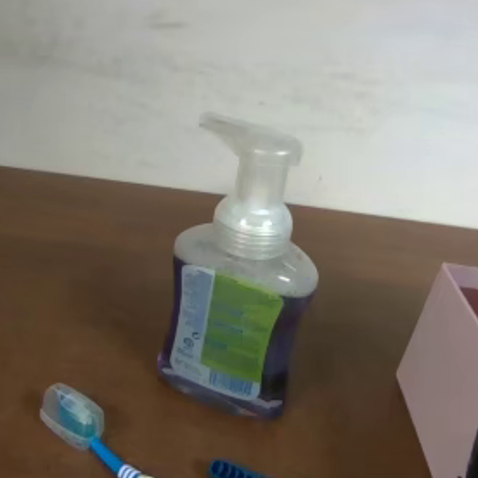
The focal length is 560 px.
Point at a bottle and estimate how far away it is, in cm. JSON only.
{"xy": [246, 276], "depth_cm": 29.1}
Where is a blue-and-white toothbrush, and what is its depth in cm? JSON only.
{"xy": [70, 411], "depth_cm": 30.1}
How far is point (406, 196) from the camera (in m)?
0.631
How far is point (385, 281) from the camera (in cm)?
51.1
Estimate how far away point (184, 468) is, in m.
0.301
